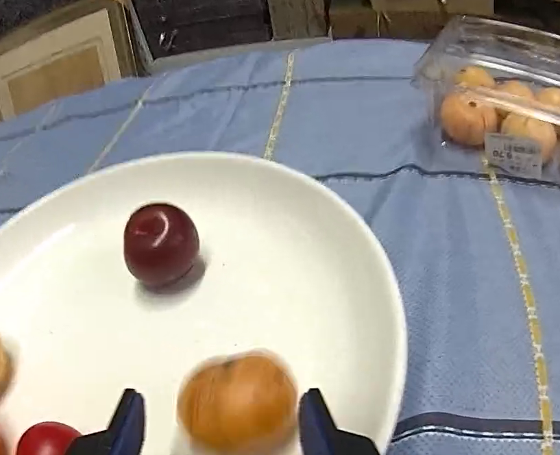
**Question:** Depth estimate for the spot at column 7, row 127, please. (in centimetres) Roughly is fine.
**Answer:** 51 centimetres

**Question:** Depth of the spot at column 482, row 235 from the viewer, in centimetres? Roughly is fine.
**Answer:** 21 centimetres

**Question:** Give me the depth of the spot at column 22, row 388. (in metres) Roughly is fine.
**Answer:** 0.17 metres

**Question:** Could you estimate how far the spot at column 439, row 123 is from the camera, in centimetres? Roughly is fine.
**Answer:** 29 centimetres

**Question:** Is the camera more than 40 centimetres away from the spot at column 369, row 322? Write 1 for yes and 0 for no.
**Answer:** 0

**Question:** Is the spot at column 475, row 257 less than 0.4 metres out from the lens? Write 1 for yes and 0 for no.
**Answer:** 1

